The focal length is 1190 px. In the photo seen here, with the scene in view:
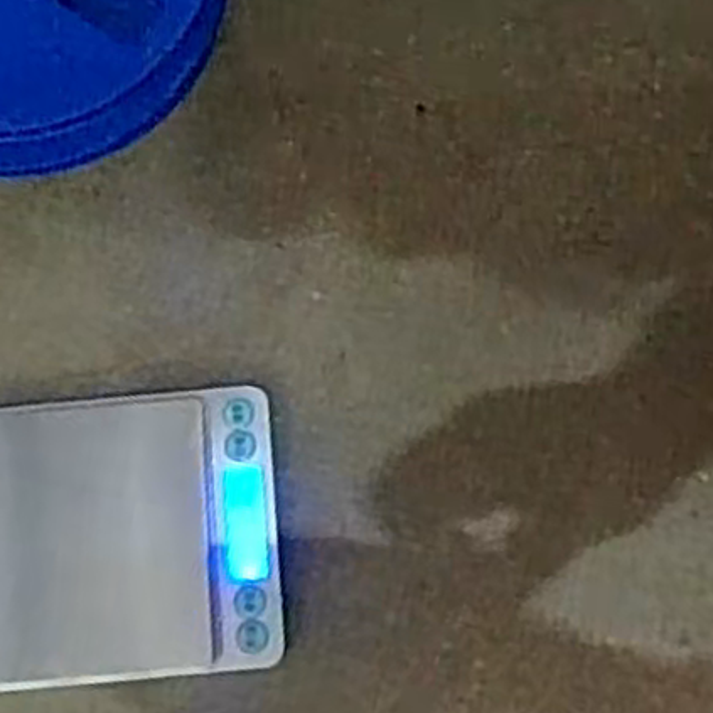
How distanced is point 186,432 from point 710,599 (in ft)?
0.687

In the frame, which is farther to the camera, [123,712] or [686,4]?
[686,4]

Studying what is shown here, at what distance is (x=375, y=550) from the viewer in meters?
0.462

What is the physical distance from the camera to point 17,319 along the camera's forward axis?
0.485 m

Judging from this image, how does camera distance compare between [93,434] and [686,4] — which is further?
[686,4]

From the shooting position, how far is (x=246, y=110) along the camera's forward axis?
0.501 meters

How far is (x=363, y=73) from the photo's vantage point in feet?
1.662

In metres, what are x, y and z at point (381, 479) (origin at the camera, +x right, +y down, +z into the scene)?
(0.010, 0.047, 0.467)

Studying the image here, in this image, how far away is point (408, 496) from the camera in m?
0.467

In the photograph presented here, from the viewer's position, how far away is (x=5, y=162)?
494mm

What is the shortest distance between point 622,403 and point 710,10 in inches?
7.12

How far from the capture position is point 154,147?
0.496m

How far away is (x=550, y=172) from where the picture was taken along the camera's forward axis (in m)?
0.491

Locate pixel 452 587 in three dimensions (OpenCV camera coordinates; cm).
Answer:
(3.7, 8.8, 46.1)

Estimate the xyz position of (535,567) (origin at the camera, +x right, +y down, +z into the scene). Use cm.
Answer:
(6.8, 8.0, 46.3)

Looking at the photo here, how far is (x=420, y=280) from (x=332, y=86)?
9.4 centimetres

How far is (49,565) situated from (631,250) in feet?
0.853

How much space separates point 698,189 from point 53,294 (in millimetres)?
270

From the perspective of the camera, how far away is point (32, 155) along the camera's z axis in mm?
493

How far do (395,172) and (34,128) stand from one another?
151mm
